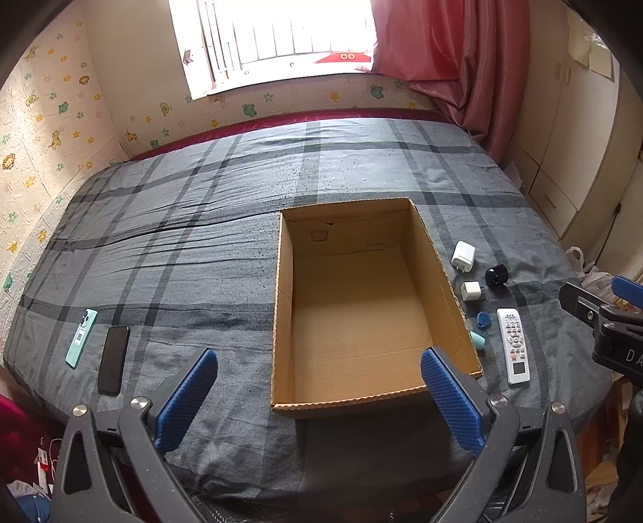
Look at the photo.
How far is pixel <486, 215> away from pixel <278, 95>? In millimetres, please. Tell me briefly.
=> The 3D distance between pixel <486, 215> and pixel <278, 95> comes to 1180 millimeters.
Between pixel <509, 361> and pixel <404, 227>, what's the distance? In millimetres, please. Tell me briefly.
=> The real-world distance between pixel <509, 361> and pixel <404, 227> is approximately 296 millimeters.
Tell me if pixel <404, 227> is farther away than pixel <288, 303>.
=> Yes
